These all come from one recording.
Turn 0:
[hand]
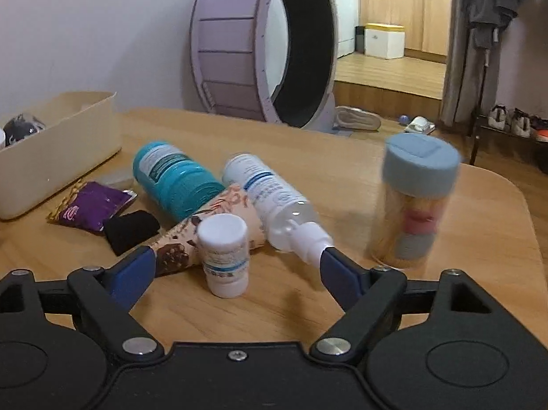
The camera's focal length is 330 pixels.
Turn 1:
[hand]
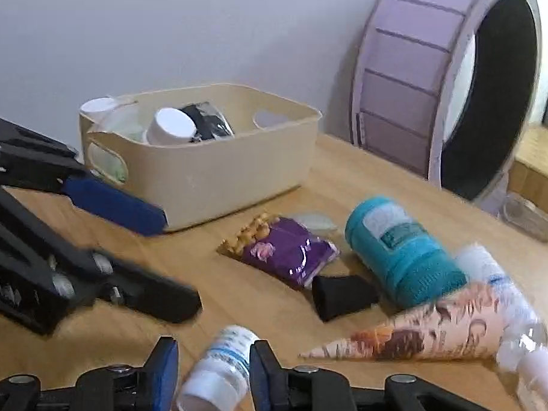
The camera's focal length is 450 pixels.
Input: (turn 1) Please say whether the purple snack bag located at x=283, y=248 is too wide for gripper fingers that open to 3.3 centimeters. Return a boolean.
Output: True
